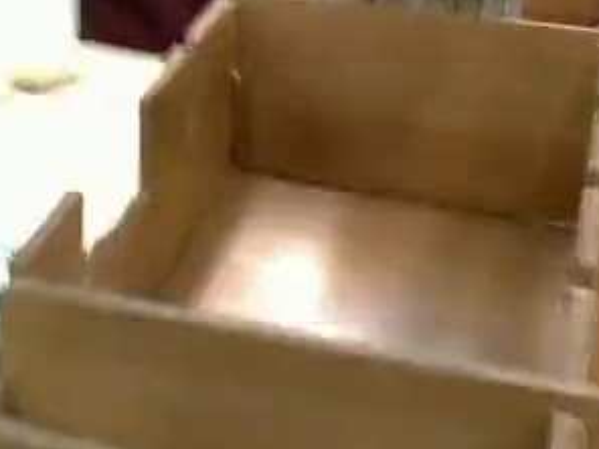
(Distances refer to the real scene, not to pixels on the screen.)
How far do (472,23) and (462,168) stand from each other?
0.035 meters

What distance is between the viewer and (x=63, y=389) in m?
0.150

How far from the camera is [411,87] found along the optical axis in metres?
0.199

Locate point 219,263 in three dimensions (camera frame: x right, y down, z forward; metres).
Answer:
(-0.018, 0.009, 0.202)

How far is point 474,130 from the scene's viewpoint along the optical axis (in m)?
0.198

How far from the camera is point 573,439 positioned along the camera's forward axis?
0.387ft

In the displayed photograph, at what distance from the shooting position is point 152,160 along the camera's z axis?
7.28 inches

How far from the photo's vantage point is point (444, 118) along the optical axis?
199mm

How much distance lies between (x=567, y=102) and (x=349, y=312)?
0.067 metres

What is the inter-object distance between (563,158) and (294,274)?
0.066 m

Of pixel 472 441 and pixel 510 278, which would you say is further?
pixel 510 278

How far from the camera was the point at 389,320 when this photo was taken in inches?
7.20

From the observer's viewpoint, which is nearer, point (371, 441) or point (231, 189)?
point (371, 441)

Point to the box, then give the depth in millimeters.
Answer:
(405, 98), 200 millimeters

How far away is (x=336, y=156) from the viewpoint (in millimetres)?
214

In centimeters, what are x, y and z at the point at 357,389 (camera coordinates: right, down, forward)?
(0.9, 2.4, 13.1)

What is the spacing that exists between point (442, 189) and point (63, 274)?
92 mm
